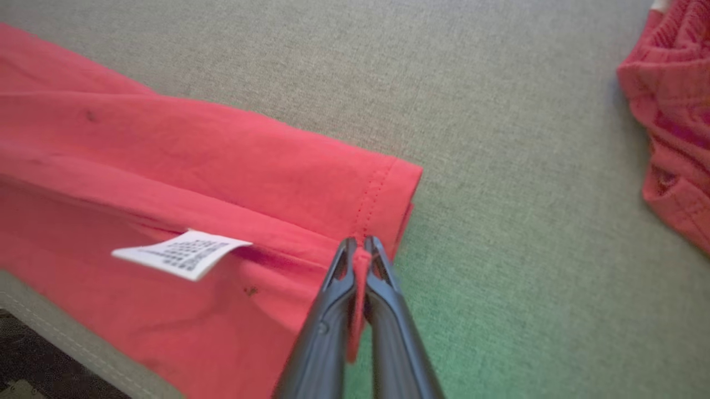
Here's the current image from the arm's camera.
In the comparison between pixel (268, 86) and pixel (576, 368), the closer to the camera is pixel (576, 368).
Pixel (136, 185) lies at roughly 138 mm from the camera.
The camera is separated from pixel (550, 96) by 146 mm.
